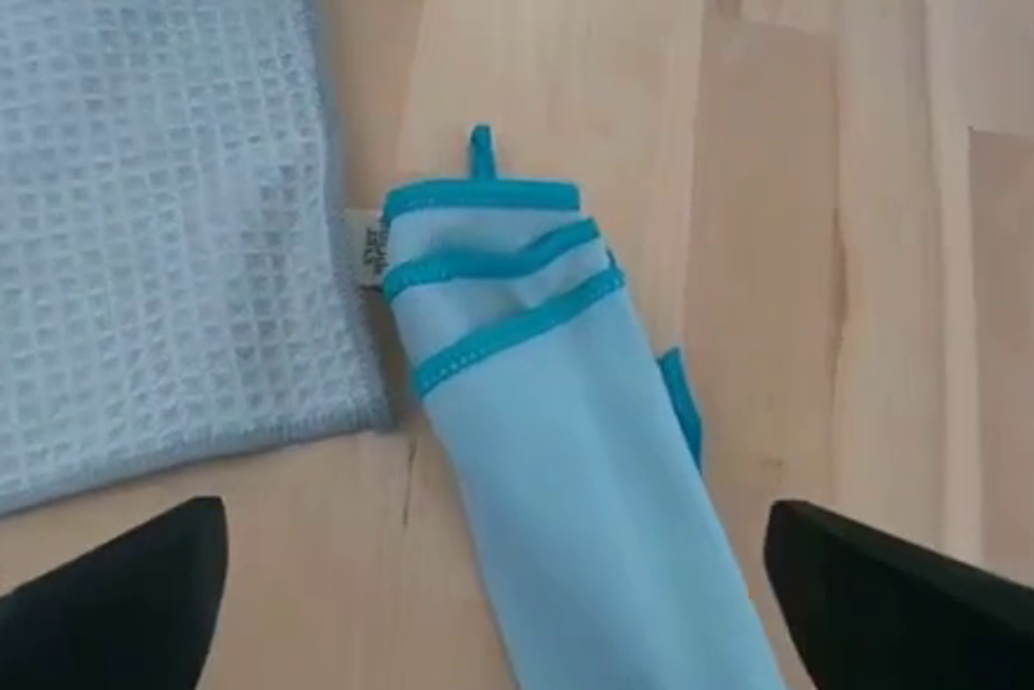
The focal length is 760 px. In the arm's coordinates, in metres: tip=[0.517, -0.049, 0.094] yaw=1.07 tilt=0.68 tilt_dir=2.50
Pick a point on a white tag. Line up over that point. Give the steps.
White tag: pixel (356, 214)
Where the gripper would land: (413, 601)
Gap right in the picture ≈ -0.018 m
Gap up in the picture ≈ 0.111 m
Picture right, in the arm's axes = (cos(yaw), sin(yaw)) = (cos(1.07), sin(1.07)) = (0.480, 0.877)
Picture up, in the arm's axes = (-sin(yaw), cos(yaw)) = (-0.877, 0.480)
Move = gap right × picture right + gap up × picture up = -0.018 × (0.480, 0.877) + 0.111 × (-0.877, 0.480) = (-0.106, 0.037) m
New position = tip + move = (0.517, -0.049) + (-0.106, 0.037) = (0.411, -0.012) m
Distance to move = √((-0.106)² + 0.037²) = 0.112 m
Already lined up (within 0.02 m)? 0.112 ≥ 0.02, so no
